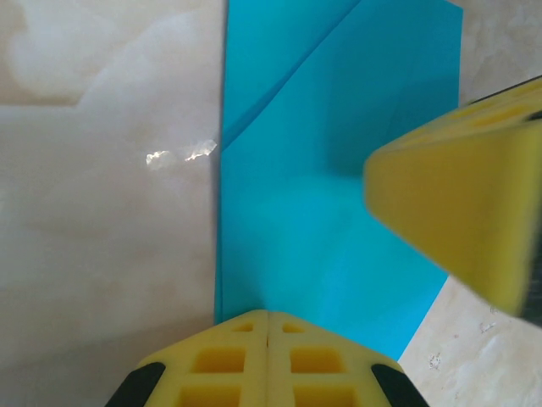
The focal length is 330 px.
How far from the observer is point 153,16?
0.240ft

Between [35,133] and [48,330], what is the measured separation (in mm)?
41

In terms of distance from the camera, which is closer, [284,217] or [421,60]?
[284,217]

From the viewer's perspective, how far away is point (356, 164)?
0.10m

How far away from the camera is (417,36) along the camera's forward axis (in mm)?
114

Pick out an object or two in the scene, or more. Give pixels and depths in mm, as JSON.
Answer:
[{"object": "part-folded teal paper", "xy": [313, 212], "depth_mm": 98}]

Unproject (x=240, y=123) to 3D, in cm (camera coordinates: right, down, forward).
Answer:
(-0.6, -2.1, 8.5)

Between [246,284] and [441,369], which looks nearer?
[246,284]

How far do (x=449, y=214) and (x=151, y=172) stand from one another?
63 mm

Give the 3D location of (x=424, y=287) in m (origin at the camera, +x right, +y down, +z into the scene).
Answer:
(0.062, 0.031, 0.129)

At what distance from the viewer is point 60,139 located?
67 mm

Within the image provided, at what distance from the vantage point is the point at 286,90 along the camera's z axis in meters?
0.09

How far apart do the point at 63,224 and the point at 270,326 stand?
5.2 centimetres

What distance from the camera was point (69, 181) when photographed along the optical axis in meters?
0.07

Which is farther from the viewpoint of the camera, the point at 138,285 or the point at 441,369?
the point at 441,369

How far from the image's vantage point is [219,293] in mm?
88

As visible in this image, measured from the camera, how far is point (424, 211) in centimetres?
6.7

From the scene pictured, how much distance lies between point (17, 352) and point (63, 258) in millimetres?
21
